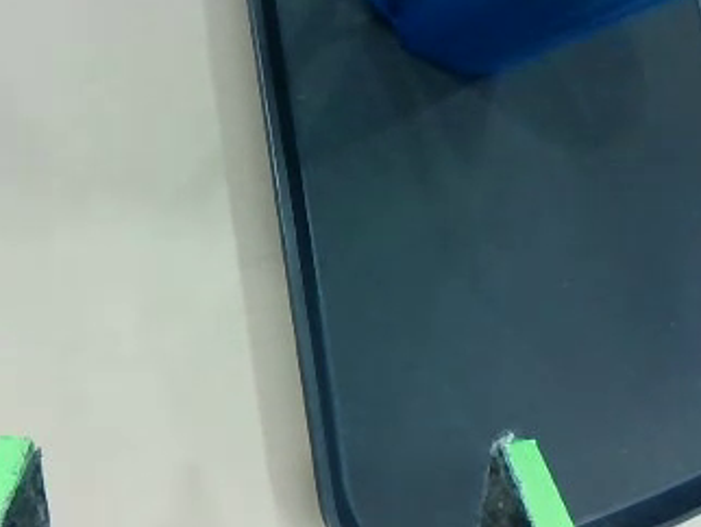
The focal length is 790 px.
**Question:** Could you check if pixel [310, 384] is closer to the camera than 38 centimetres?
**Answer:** yep

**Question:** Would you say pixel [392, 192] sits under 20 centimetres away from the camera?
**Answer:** nope

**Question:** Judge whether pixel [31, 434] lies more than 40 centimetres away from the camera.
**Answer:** nope

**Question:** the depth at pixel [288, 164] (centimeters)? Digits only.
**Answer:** 28.1

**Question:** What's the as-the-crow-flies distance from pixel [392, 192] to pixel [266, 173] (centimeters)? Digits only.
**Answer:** 5.0

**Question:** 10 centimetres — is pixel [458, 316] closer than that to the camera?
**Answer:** nope

